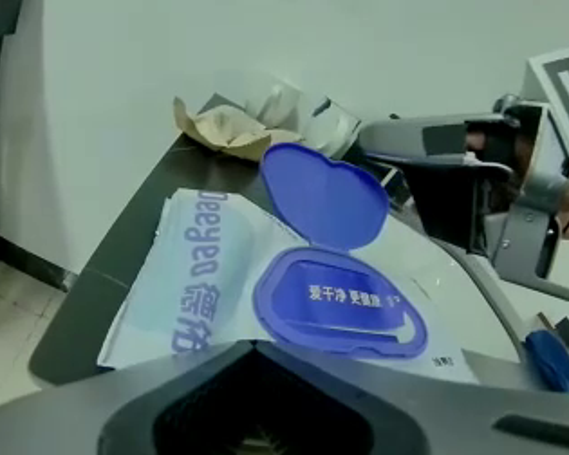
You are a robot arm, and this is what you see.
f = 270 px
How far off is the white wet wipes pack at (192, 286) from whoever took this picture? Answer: 3.8 in
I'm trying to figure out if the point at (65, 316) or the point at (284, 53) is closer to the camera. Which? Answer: the point at (65, 316)
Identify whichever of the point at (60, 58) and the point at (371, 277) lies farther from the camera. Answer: the point at (60, 58)
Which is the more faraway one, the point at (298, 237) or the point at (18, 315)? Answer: the point at (18, 315)
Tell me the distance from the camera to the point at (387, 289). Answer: 6.4 in
